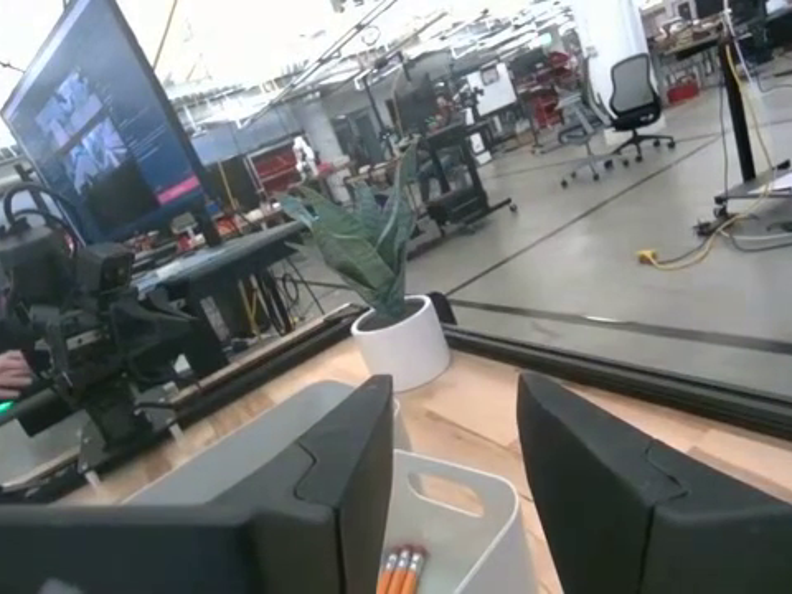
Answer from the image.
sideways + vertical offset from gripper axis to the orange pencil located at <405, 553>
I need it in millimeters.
It's 10 mm left and 214 mm down.

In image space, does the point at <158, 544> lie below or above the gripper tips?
In the photo, the point at <158, 544> is below the gripper tips.

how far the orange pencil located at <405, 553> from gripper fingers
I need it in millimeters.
I estimate 271 mm.

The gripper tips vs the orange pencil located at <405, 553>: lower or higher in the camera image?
The gripper tips are higher in the camera image.

